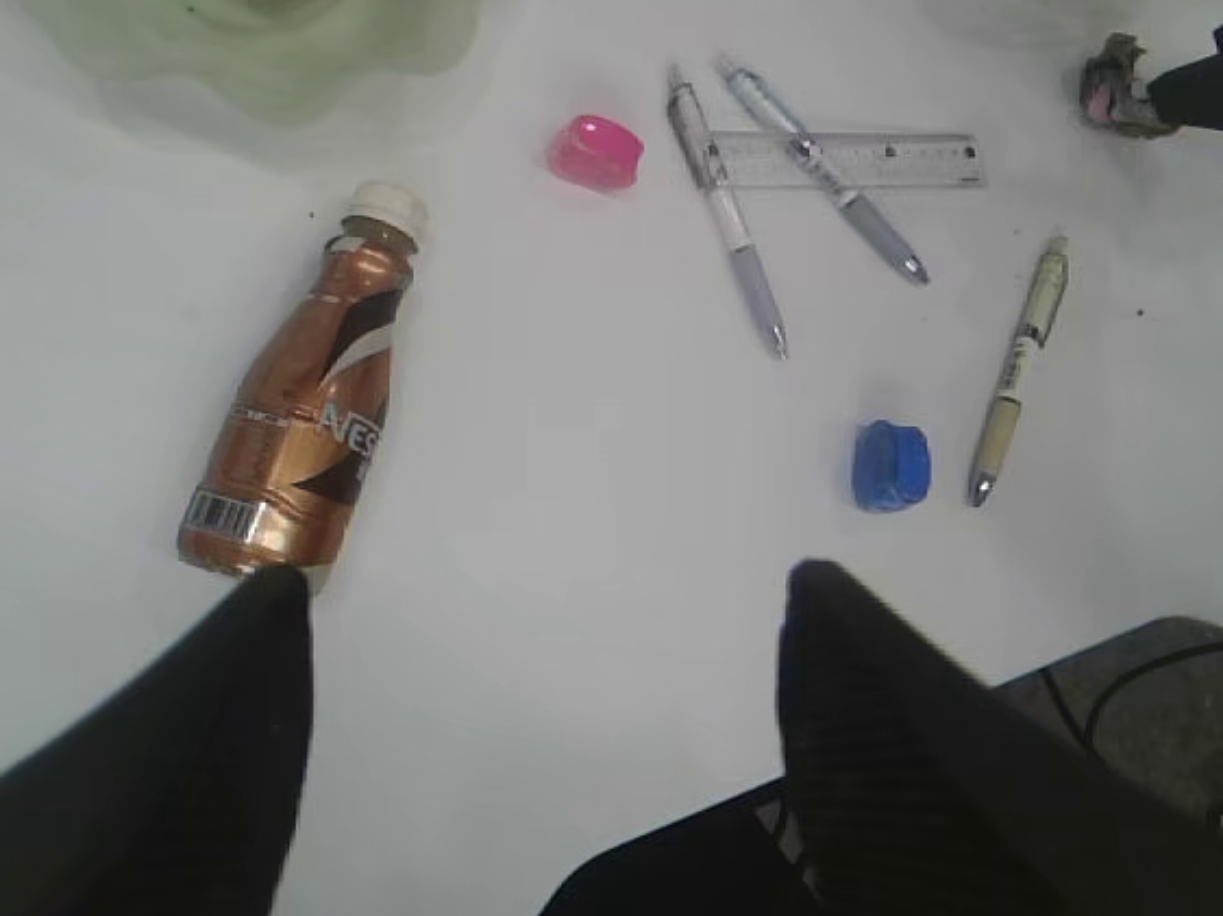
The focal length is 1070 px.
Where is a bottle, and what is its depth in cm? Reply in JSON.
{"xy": [277, 492], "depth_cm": 38.6}
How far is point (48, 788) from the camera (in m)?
0.08
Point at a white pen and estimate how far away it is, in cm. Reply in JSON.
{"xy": [684, 109], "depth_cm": 50.7}
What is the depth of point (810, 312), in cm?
51.3
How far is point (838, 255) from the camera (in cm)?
52.2
